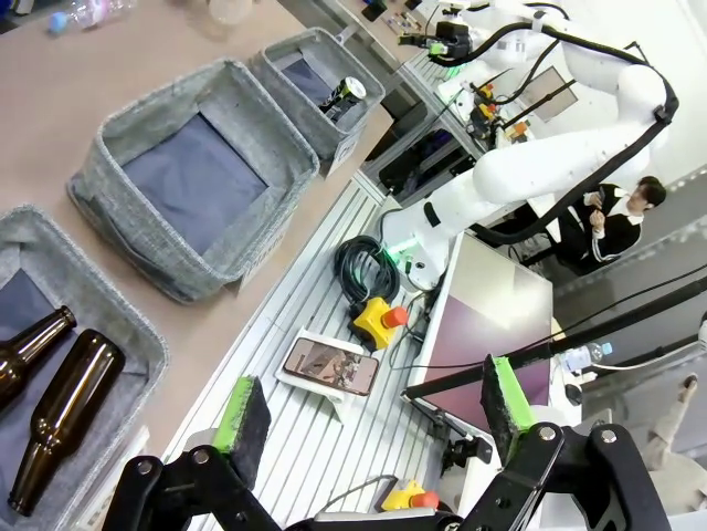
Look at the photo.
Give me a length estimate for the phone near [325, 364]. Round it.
Roughly 15 centimeters.

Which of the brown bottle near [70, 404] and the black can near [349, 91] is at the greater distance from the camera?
The black can.

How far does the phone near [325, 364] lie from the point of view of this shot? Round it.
Roughly 65 centimeters.

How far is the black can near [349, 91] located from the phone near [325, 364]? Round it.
Roughly 48 centimeters.

